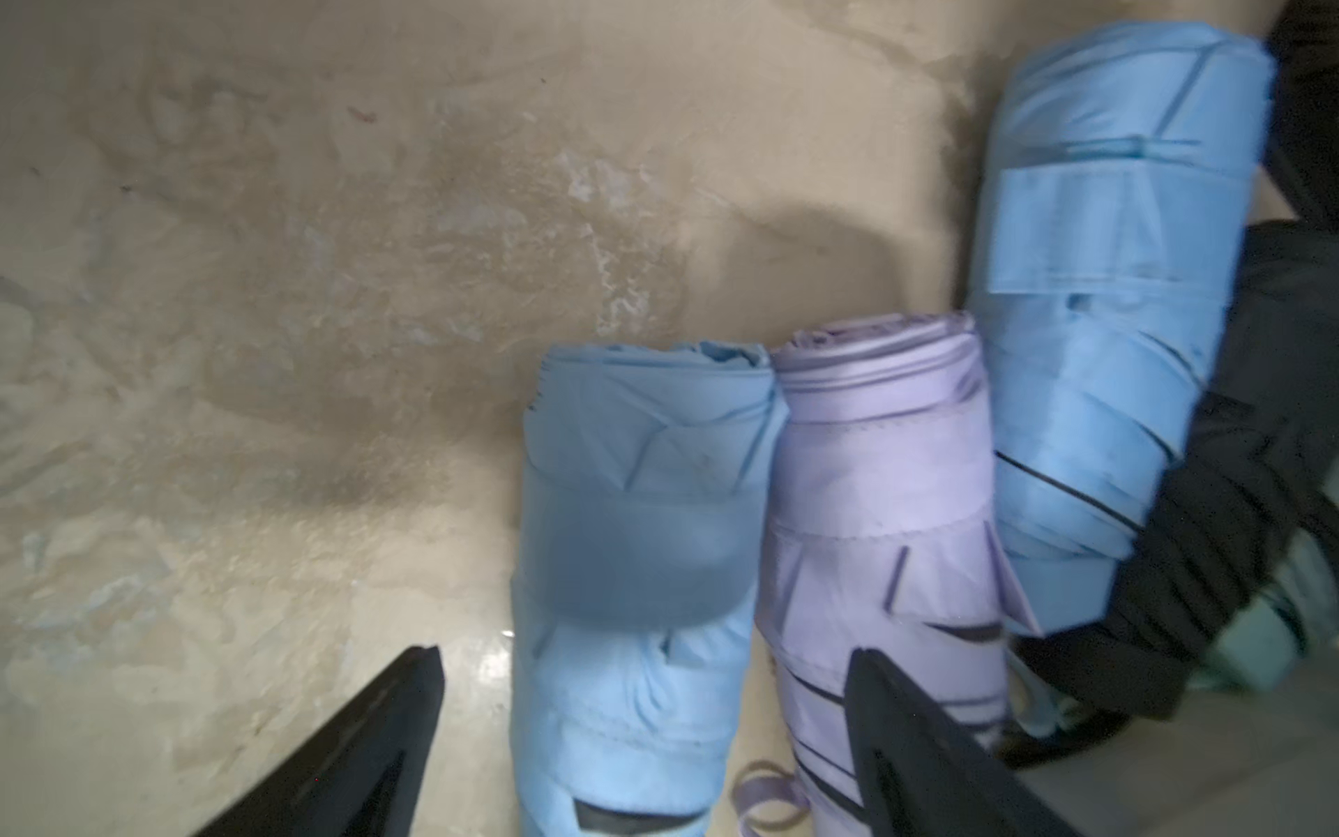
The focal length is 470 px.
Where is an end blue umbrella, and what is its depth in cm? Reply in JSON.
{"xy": [636, 507], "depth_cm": 9.3}
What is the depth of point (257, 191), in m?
0.107
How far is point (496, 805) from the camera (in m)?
0.141
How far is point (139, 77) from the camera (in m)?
0.099
